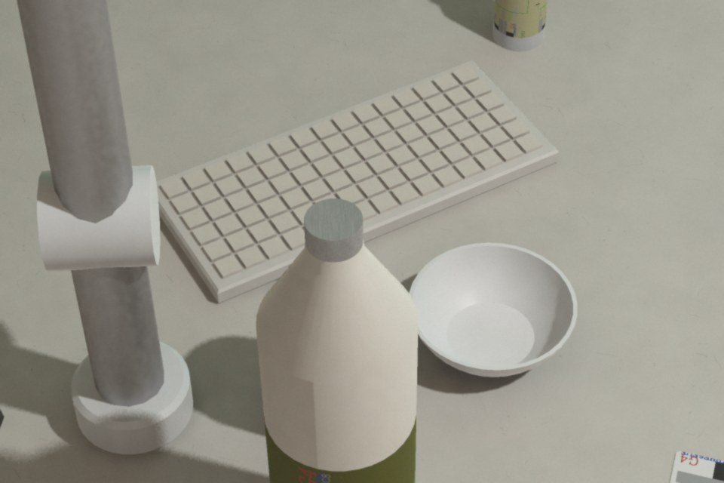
In this image, the depth of the bottle at (338, 360) is roughly 84.9 centimetres.
Between the spot at pixel (441, 85) and the spot at pixel (500, 356), the greater distance from the camera belongs to the spot at pixel (441, 85).
Subtracting the depth of the spot at pixel (360, 310) from that of the bowl at (493, 309) gives 34.7 centimetres.
When the spot at pixel (337, 213) and the spot at pixel (100, 339) are compared by camera distance, the farther is the spot at pixel (100, 339).
The scene depth at the spot at pixel (326, 152) is 128.9 centimetres.
From the lens, the spot at pixel (266, 247) is about 121.9 centimetres away.
